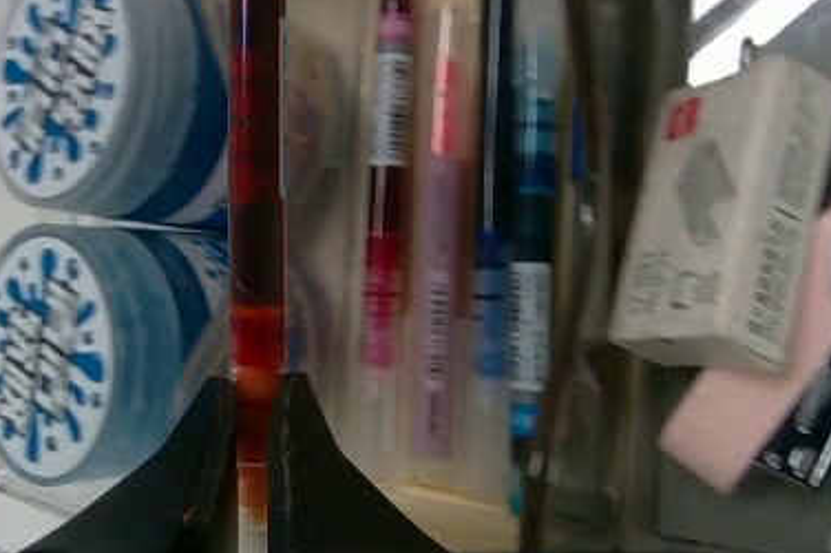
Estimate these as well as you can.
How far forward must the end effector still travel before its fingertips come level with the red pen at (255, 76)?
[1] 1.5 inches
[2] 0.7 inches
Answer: [2] 0.7 inches
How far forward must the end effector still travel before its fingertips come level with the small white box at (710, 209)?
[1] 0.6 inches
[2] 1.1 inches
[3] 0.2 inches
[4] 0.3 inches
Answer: [2] 1.1 inches
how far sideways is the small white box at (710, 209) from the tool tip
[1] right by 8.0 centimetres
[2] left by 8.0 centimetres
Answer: [1] right by 8.0 centimetres
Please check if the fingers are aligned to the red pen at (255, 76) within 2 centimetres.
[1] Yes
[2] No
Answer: [2] No
